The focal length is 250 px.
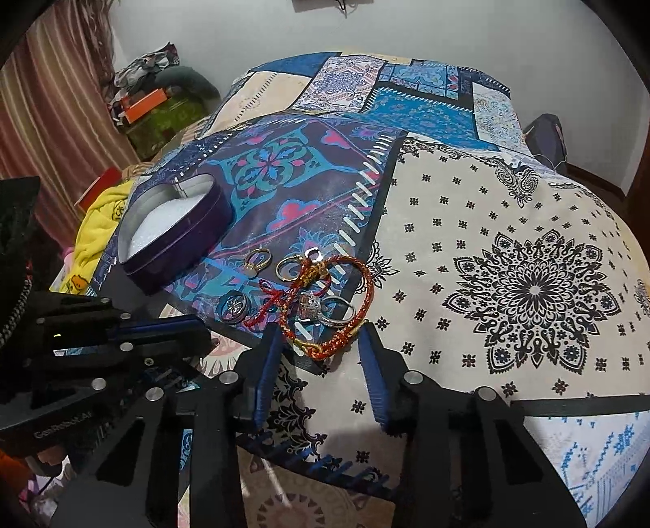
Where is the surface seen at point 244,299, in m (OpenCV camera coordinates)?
(-0.045, 0.019, 0.150)

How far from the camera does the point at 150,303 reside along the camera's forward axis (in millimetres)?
152

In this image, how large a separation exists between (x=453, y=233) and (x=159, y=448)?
7.19 inches

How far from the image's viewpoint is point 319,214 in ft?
0.574

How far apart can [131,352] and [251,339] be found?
0.215 ft

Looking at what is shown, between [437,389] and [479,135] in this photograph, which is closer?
[437,389]

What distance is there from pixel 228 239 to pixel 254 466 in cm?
15.1

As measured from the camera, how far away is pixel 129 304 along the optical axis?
0.153 meters

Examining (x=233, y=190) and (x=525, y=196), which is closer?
(x=525, y=196)

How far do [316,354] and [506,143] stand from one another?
49.0 centimetres

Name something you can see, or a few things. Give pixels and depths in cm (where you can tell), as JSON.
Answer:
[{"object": "patchwork bedspread", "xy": [507, 195], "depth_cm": 14.7}, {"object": "braided red-and-gold bracelet", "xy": [345, 308]}]

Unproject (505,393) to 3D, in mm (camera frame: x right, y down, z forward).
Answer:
(73, 48, 67)

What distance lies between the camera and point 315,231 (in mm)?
171

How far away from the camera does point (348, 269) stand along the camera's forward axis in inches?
6.21

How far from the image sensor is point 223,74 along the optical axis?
1204 millimetres

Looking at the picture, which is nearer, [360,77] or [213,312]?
[213,312]

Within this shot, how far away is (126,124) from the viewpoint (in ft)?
3.585

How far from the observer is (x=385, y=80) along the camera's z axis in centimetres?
44.5
